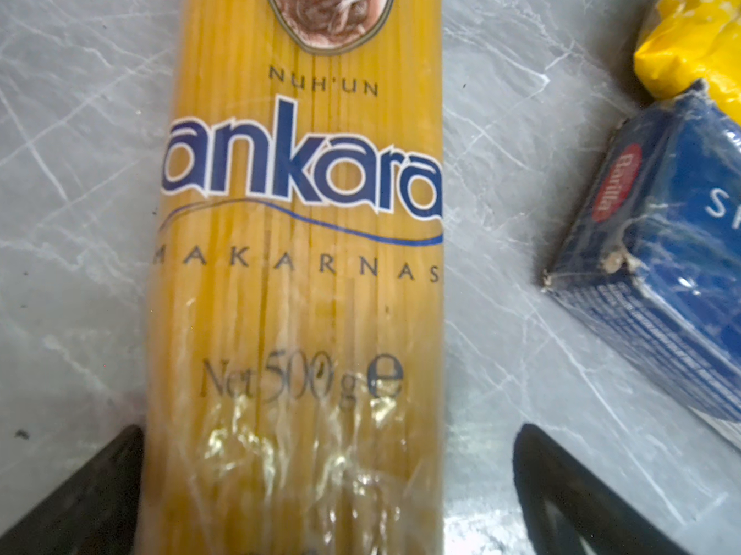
With depth held fixed, what translation aligns the gripper with the Barilla box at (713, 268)? Answer in millimeters. Just the number. Count right and up as positive. Answer: [103, 36]
Tell me the along-axis distance from the gripper's tips to the Barilla box. Answer in millimeters. Just the number. Answer: 22
